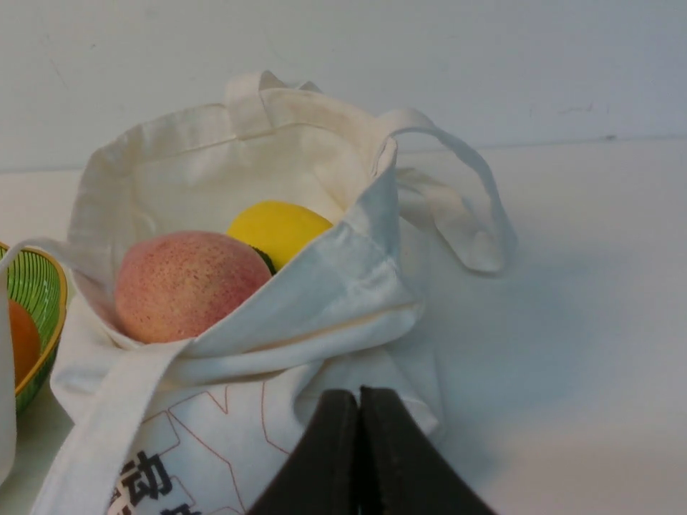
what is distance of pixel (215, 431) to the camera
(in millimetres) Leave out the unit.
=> 237
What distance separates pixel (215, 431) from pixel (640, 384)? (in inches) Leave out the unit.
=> 8.7
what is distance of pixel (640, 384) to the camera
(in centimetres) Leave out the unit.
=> 33.3
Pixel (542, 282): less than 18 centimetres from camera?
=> No
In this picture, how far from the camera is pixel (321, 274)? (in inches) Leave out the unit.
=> 9.8
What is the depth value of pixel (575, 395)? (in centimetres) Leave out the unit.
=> 33.3
